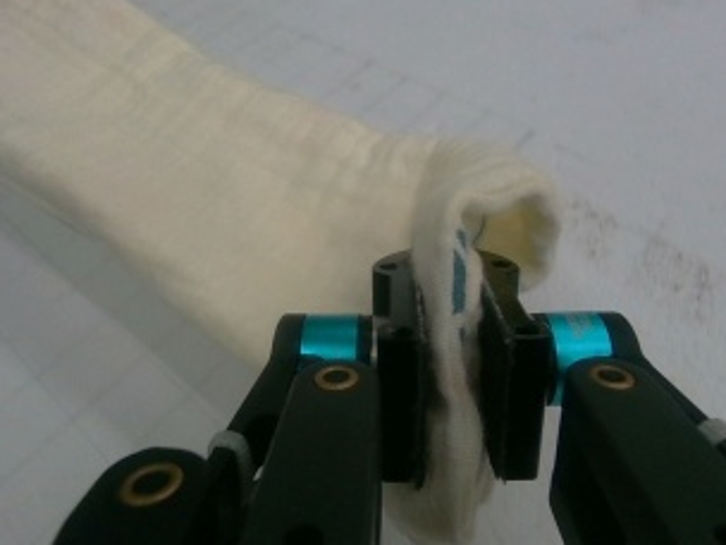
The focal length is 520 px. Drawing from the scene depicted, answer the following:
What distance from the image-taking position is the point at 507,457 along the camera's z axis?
78 millimetres

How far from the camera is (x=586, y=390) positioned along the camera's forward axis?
63 mm

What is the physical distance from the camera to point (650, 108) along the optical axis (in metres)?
0.19

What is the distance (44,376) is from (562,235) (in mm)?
156

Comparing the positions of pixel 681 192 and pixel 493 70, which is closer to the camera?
pixel 681 192

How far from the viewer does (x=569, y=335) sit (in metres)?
0.08

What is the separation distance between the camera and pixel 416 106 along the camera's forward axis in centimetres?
20.1

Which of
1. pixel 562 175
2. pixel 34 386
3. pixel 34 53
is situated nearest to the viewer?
pixel 34 386

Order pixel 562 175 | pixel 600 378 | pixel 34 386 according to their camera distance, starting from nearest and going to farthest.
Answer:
pixel 600 378, pixel 34 386, pixel 562 175

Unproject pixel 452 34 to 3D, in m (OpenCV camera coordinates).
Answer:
(0.040, -0.105, 0.229)

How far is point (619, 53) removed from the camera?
0.21 meters

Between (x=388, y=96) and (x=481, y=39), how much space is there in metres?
0.06

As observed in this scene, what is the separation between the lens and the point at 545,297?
0.463 ft

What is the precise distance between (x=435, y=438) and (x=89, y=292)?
0.416ft

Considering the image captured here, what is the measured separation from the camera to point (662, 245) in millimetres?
151

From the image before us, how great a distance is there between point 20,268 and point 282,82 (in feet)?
0.39

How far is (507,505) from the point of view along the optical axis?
111 millimetres

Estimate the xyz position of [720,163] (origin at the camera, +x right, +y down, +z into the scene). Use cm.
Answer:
(11.9, -3.6, 16.7)

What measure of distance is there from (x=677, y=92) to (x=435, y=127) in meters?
0.09

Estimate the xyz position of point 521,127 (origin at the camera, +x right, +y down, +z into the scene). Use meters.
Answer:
(0.058, -0.053, 0.188)

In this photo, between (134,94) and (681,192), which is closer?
(681,192)

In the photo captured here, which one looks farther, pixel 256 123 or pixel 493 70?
pixel 493 70

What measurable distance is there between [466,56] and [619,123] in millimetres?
70
